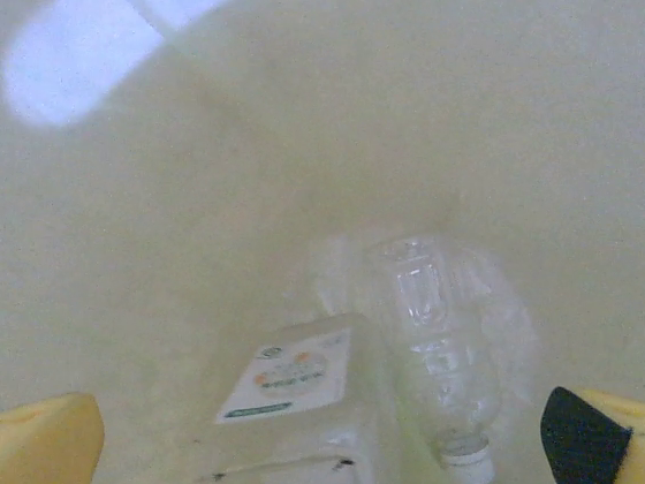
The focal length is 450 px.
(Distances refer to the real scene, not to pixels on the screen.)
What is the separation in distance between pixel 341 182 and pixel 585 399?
0.30 metres

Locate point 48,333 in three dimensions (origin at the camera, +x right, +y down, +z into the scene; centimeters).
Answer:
(-21.7, 7.3, 35.3)

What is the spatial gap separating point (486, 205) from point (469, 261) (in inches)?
1.78

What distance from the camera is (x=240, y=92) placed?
15.80 inches

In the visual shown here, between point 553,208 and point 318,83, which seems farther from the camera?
point 318,83

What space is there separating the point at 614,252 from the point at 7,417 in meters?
0.36

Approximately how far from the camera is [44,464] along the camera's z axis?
0.07 metres

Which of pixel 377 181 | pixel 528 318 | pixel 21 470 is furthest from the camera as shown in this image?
pixel 377 181

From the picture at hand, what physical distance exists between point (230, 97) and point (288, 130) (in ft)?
0.20

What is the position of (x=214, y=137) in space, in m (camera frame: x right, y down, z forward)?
(-0.094, -0.091, 0.392)

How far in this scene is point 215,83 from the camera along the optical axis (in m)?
0.40

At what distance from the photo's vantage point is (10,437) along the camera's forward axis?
0.227 ft

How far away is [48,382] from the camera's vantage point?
0.34 m

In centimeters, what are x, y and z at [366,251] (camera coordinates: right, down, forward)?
(3.5, 0.8, 36.0)

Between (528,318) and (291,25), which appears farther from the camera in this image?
(291,25)

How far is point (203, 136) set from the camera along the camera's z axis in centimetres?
39.2

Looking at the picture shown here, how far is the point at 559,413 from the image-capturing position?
0.09 meters

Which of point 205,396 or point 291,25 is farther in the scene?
point 291,25

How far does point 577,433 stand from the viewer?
0.08m

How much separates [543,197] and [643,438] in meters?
0.30

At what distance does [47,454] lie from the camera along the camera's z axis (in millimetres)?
75

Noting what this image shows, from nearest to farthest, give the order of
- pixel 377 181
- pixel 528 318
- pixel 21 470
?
pixel 21 470, pixel 528 318, pixel 377 181

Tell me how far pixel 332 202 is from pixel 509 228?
139 mm
